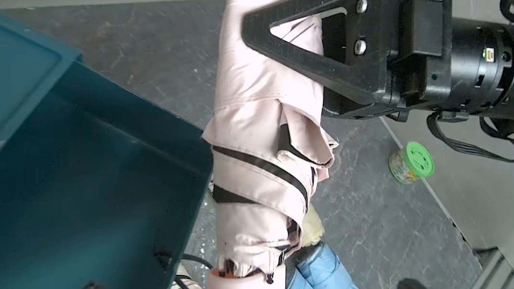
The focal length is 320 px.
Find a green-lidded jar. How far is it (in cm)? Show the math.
Location: (410, 161)
Edges: (393, 176), (429, 152)
Apparent span = √((429 - 393)² + (176 - 152)²) = 43 px
Actual span ≈ 8.4 cm
Depth = focal length × actual span / apparent span = 320 × 8.4 / 43 = 62.5 cm
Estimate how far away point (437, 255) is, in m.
0.596
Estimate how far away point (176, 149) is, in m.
0.296
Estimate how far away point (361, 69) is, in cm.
15.6
